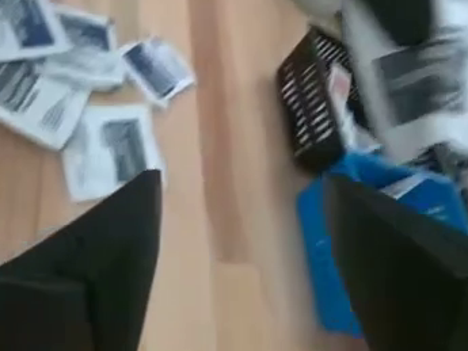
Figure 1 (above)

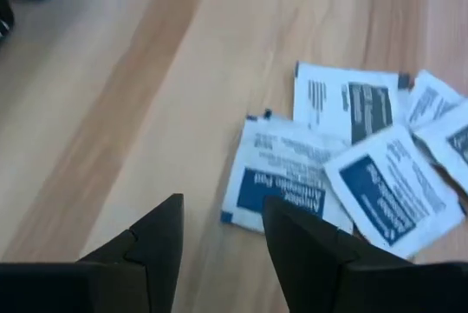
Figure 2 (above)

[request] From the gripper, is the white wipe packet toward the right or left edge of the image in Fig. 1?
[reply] Left
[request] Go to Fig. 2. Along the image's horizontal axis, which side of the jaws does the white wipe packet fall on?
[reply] Right
